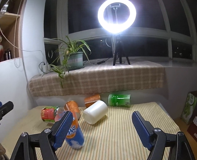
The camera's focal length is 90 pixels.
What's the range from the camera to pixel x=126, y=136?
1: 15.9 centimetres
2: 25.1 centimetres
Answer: 2
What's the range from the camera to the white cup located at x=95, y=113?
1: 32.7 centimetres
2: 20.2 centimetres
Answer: 1
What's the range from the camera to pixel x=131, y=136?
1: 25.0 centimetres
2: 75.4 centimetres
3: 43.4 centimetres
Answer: 1
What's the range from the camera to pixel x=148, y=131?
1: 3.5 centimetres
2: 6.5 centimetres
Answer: 2
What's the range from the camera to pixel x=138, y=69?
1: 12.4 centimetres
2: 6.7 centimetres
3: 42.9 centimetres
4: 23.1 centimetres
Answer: 3
